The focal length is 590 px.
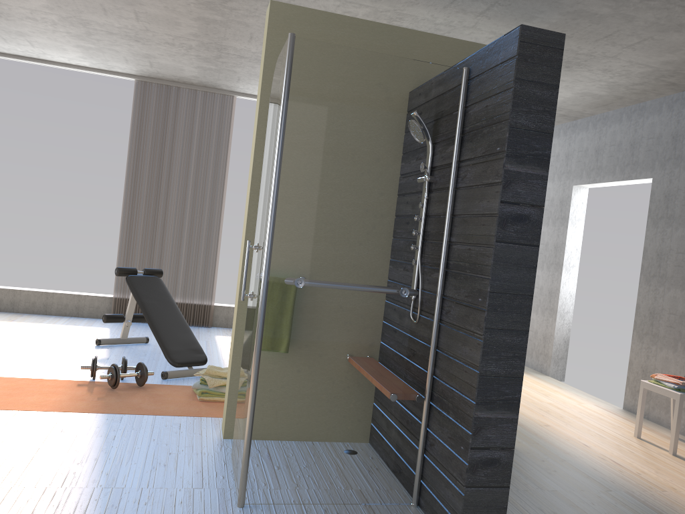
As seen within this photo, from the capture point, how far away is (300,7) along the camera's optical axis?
3.38 metres

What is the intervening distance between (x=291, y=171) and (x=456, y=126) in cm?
80

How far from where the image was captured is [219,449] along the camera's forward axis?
326 cm

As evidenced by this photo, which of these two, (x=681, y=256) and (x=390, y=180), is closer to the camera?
(x=390, y=180)

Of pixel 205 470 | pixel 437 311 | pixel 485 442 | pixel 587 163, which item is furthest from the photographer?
pixel 587 163

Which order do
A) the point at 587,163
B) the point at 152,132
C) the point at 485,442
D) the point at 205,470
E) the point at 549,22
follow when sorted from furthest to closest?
the point at 152,132 → the point at 587,163 → the point at 549,22 → the point at 205,470 → the point at 485,442

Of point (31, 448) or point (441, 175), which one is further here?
point (31, 448)

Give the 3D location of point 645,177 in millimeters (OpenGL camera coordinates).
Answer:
(2700, 713, -5292)

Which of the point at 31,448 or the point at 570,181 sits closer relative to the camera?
the point at 31,448

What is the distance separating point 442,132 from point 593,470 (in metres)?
2.32

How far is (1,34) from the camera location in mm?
5570

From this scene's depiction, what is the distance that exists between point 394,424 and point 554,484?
1.19 m

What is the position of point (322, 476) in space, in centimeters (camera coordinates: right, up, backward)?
(-9, -99, -269)

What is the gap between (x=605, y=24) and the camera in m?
3.78

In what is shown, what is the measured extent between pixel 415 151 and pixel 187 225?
4.69m

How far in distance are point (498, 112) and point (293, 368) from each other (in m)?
1.40

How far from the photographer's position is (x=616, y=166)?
18.6 ft

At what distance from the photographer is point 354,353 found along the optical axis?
2691 mm

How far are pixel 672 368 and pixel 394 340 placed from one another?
3215 mm

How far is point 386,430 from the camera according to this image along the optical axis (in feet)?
9.02

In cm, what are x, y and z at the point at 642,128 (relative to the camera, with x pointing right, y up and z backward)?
(272, 117, -539)

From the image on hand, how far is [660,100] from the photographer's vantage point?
5208 millimetres

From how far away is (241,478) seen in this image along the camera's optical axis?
2.60m
